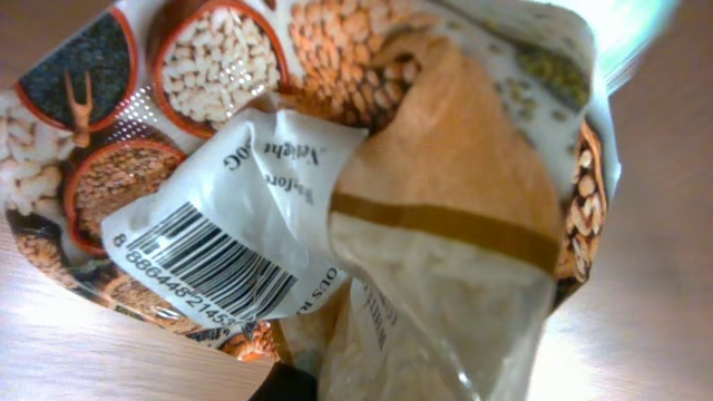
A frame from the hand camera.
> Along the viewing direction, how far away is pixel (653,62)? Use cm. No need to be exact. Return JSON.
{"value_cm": 14}
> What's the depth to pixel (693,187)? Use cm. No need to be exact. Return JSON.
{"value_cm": 15}
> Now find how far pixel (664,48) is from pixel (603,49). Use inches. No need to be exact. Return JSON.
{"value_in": 1}
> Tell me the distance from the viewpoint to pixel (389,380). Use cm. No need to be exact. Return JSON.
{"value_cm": 6}
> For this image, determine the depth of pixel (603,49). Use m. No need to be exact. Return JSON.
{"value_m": 0.14}
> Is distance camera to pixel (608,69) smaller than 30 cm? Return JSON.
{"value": true}
